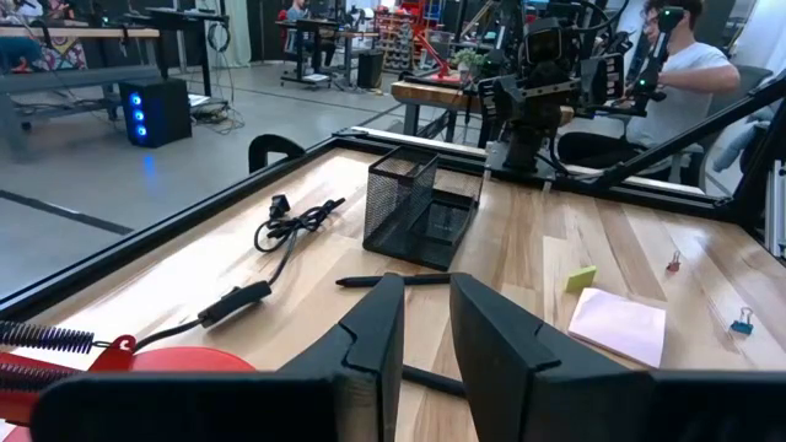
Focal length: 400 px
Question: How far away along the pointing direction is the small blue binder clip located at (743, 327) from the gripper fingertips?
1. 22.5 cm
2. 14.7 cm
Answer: 1

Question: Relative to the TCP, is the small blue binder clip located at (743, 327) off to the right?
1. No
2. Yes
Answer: 2

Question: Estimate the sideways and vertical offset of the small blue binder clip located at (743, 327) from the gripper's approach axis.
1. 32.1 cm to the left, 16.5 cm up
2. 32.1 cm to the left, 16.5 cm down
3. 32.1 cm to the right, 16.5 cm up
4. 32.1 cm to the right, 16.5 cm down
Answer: 4

